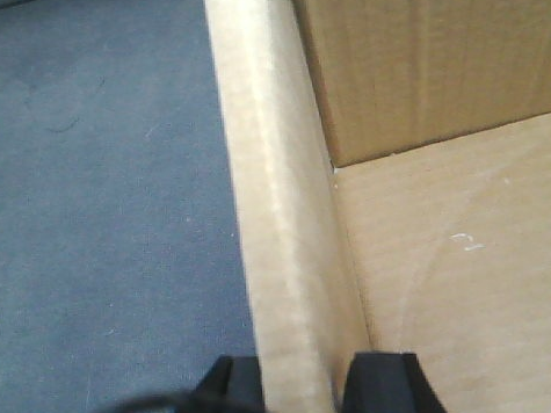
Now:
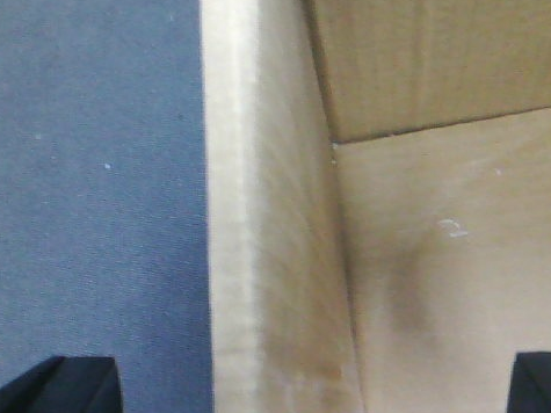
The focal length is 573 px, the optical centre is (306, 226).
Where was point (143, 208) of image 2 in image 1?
[158, 309]
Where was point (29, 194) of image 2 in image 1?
[66, 294]
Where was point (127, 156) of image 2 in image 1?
[148, 267]
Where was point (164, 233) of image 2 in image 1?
[173, 331]
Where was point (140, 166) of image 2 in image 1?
[158, 276]
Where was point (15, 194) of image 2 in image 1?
[55, 294]
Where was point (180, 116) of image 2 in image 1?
[193, 238]
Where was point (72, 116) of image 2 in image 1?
[106, 234]
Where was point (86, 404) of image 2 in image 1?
on the gripper
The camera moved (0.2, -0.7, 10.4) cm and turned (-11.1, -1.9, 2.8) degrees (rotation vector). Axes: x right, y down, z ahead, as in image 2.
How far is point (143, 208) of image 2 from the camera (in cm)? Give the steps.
Same point in image 1: (158, 309)
Lens distortion: small
Corrected for the turn = (158, 309) rotated by (11.1, 1.9, -2.8) degrees = (181, 204)
Parallax in x = 181 - 143 = 38 px
Pixels from centre = 181 - 306 = -125 px
Depth = (focal length * move right - pixels from centre * move ahead) / parallax = (573 * 0.2 - (-125) * 10.4) / 38 = (114.6 - (-1300)) / 38 = 1414.6 / 38 = 37.2 cm
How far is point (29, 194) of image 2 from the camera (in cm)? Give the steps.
Same point in image 1: (66, 294)
Lens distortion: small
Corrected for the turn = (66, 294) rotated by (11.1, 1.9, -2.8) degrees = (90, 193)
Parallax in x = 90 - 29 = 61 px
Pixels from centre = 90 - 306 = -216 px
Depth = (focal length * move right - pixels from centre * move ahead) / parallax = (573 * 0.2 - (-216) * 10.4) / 61 = (114.6 - (-2246.4)) / 61 = 2361 / 61 = 38.7 cm
